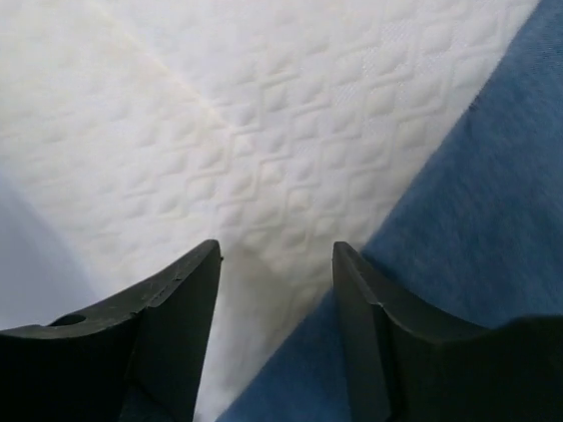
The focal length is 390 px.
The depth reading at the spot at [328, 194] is 15.3 cm.
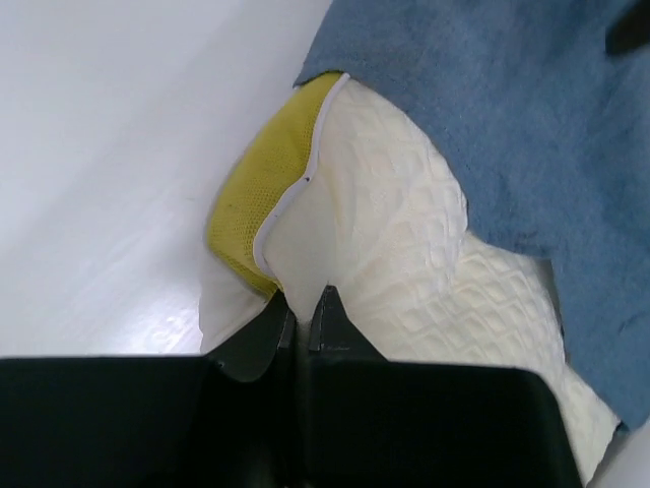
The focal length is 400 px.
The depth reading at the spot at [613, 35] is 11.8 cm.
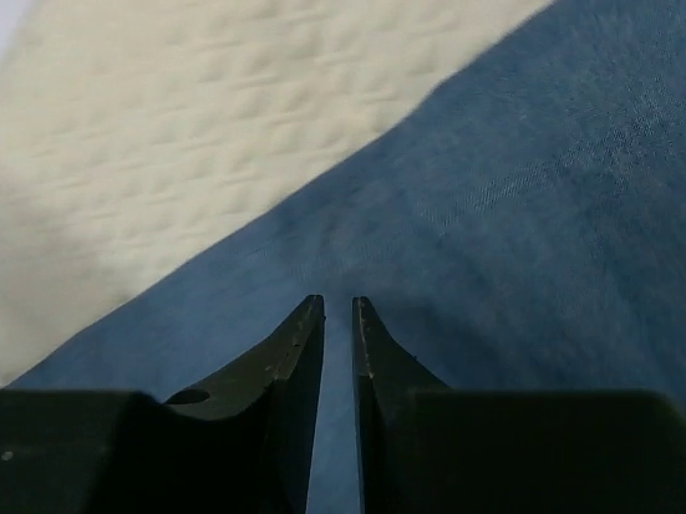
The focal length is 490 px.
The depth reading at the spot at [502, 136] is 13.2 cm.
